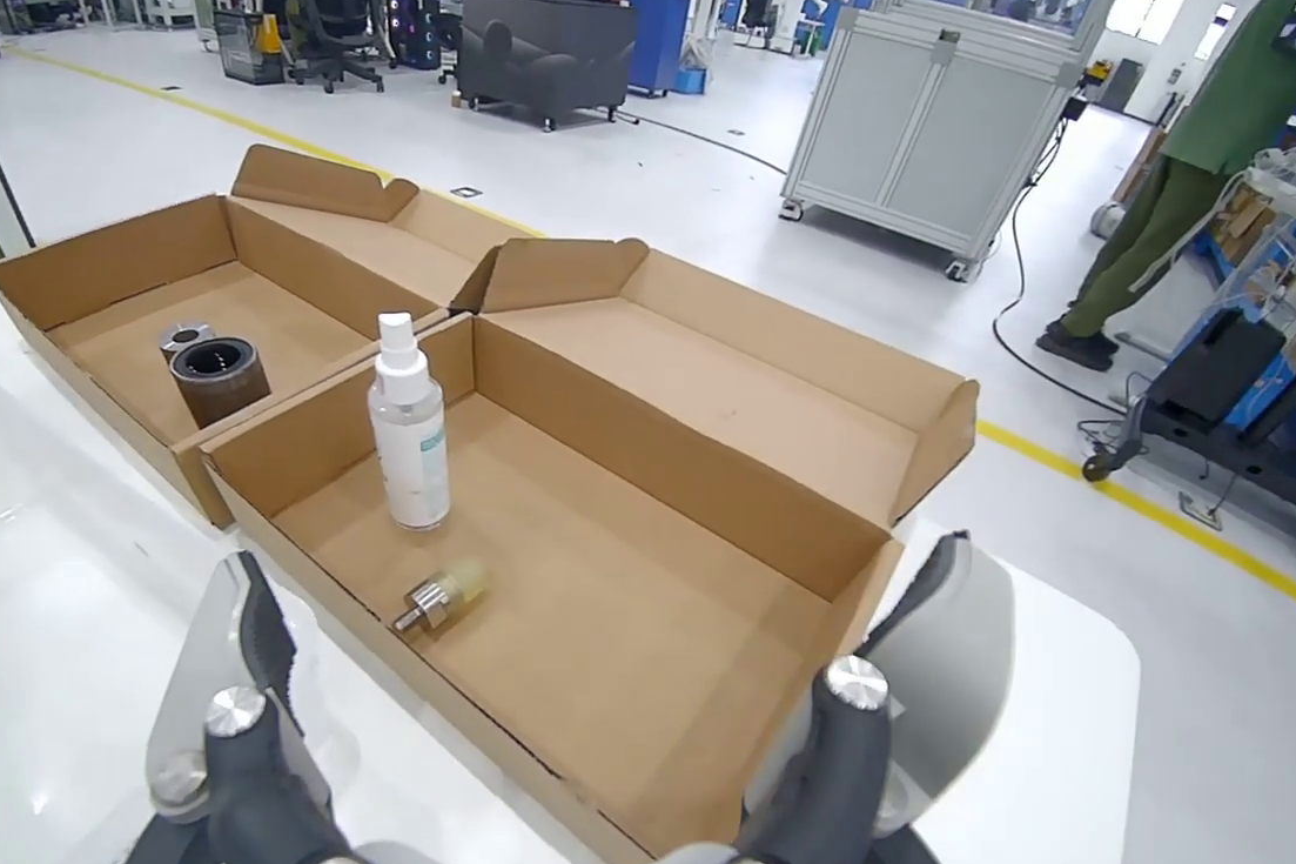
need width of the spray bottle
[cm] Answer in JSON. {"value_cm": 3.8}
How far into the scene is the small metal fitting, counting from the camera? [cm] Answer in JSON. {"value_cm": 30.9}
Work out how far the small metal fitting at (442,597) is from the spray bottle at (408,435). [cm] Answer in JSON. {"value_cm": 9.0}
